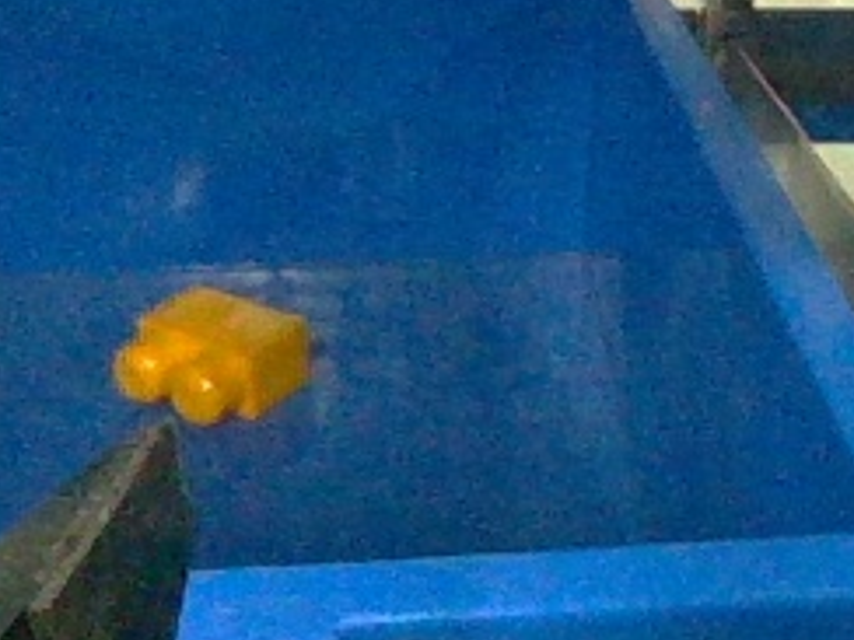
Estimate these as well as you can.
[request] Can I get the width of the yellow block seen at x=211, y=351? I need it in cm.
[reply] 7.2 centimeters.
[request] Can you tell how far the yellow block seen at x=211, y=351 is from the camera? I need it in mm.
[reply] 580 millimeters.
